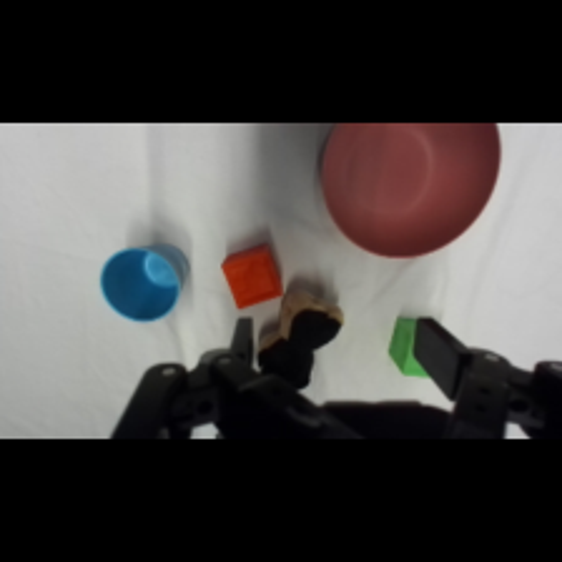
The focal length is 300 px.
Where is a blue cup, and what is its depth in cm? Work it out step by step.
Location: (141, 282)
Edges: (101, 284), (179, 284)
Apparent size = 179 - 101 = 78 px
True size ~ 9.3 cm
Depth = focal length * true size / apparent size = 300 * 9.3 / 78 = 35.8 cm
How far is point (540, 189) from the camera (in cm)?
36.8
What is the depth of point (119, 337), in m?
0.412
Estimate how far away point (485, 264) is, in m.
0.393
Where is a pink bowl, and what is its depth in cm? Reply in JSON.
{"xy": [410, 186], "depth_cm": 36.0}
